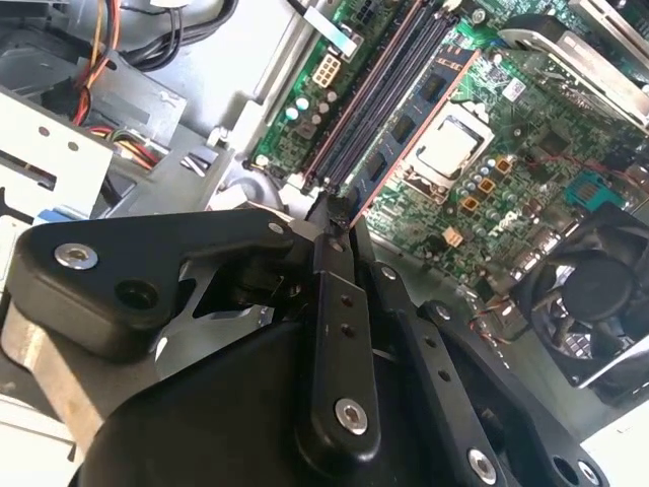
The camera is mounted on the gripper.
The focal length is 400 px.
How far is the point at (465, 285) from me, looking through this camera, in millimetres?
Maybe 366 millimetres.
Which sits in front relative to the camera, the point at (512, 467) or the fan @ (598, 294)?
Looks like the point at (512, 467).
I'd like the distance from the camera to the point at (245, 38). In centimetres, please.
It's about 27.3 centimetres away.
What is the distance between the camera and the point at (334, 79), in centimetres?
Looks like 26.7 centimetres.
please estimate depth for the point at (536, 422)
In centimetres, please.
About 8.3 centimetres from the camera.
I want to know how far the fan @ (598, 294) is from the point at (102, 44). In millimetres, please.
Estimated: 326 millimetres.
